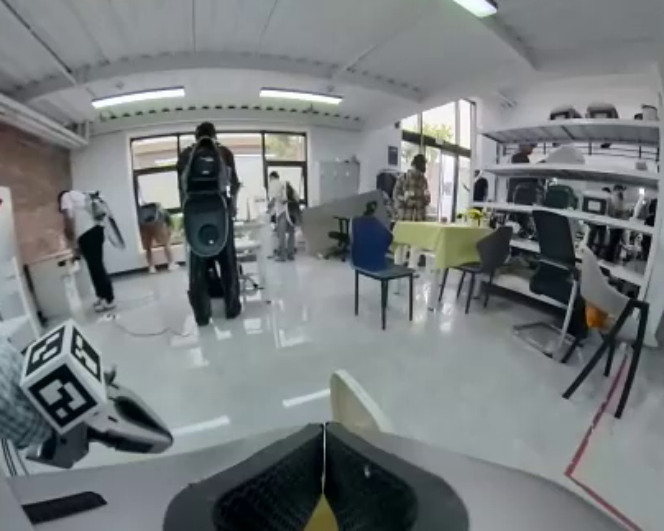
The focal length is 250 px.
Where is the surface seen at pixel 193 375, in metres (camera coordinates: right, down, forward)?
(-0.824, 0.631, 1.249)

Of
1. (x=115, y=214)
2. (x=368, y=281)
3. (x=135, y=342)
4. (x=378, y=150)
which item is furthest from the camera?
(x=378, y=150)

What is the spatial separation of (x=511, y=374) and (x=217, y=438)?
1636mm

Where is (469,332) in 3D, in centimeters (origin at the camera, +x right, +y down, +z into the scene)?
(107.1, 49.4, 175.3)

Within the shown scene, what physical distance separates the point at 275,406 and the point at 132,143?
5351 millimetres

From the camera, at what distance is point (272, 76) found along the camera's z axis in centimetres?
318.6

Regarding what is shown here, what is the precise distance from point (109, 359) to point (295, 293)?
1.85 metres

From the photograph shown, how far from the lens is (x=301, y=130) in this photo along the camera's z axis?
191.64 inches

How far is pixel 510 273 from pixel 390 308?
1770 millimetres

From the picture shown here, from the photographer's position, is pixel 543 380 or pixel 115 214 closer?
pixel 543 380

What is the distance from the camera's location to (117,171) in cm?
367.9

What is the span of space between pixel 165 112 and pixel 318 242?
370.9 cm

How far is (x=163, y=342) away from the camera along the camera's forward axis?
1.60 meters

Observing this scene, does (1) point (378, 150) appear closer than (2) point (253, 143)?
No

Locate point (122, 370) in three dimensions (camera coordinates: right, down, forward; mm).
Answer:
(-1376, 641, 1225)

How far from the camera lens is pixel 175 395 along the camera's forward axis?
1.07m

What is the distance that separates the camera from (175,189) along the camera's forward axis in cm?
433.5

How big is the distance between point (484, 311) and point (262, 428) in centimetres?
216.4

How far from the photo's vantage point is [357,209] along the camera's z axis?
4.74m

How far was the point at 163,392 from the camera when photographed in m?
1.09

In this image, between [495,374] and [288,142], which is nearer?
[495,374]

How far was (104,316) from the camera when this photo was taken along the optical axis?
81.50 inches

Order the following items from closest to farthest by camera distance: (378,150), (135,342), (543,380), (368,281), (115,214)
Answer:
1. (543,380)
2. (135,342)
3. (368,281)
4. (115,214)
5. (378,150)
